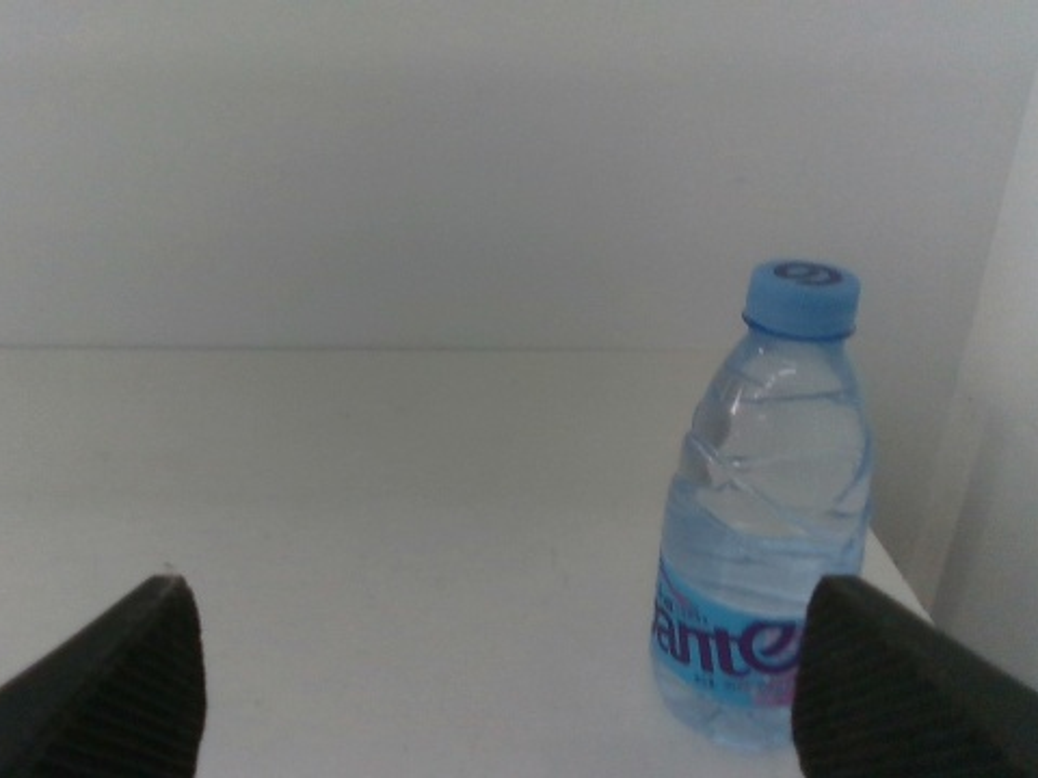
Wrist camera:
Q1. If the gripper is at the image centre, which way, right or left, must it move in the image to reach the bottle at x=768, y=515?
A1. Right.

Q2. Which vertical edge of the frame is the closest one to the blue cap at x=803, y=292, left or right?
A2. Right.

Q3. If you counted objects on each side of the photo's vertical midline, which side's count, left or right, would include the blue cap at x=803, y=292?
A3. Right.

Q4. If a horizontal line swept down the image from its top edge, which would it touch first, the blue cap at x=803, y=292 or the bottle at x=768, y=515?
A4. The blue cap.

Q5. With image rows numbered from the top starting at zero, is the row number of the blue cap at x=803, y=292 smaller than that of the bottle at x=768, y=515?
A5. Yes.

Q6. Which way must the camera pan, right or left, for the bottle at x=768, y=515 to arrive at the middle of the frame?
A6. Right.

